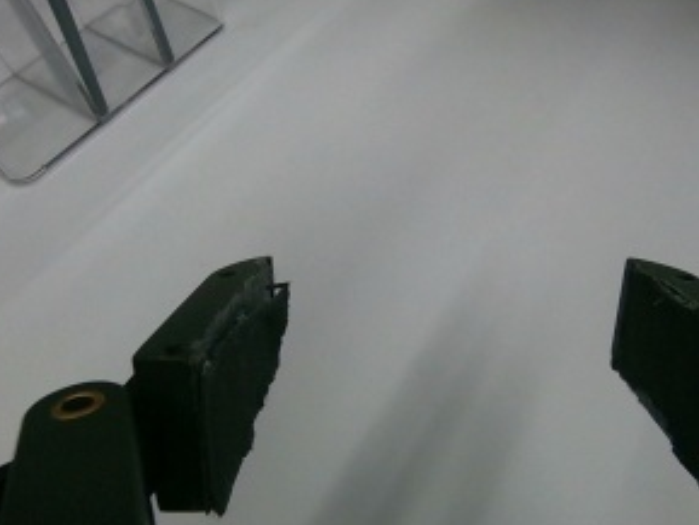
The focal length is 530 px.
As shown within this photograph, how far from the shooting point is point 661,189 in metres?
0.21

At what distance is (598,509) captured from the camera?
156 mm

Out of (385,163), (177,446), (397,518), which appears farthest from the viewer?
(385,163)

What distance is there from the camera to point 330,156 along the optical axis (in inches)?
9.12

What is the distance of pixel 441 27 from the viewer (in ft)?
0.89

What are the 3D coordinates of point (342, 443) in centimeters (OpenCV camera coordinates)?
(-0.2, 5.9, 17.1)

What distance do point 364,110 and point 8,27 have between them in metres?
0.14

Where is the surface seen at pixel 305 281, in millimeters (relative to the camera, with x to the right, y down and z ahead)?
(-16, 7, 201)

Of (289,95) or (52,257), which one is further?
(289,95)

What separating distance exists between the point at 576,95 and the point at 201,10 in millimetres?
186

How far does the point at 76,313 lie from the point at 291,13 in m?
0.18

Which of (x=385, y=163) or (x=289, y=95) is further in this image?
(x=289, y=95)

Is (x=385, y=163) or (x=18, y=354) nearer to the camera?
(x=18, y=354)

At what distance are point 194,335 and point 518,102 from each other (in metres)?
0.22

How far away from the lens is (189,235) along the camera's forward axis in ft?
0.70

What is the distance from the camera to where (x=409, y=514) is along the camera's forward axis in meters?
0.16

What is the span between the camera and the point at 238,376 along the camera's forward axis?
0.08 metres

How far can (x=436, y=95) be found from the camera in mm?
247

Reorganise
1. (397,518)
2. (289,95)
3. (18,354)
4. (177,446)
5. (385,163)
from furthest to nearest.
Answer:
(289,95)
(385,163)
(18,354)
(397,518)
(177,446)

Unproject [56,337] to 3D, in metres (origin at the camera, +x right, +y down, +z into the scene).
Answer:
(-0.102, 0.026, 0.195)

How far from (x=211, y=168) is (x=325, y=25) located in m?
0.10

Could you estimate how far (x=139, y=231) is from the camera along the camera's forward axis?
0.709ft

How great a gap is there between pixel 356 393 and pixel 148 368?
0.12 metres
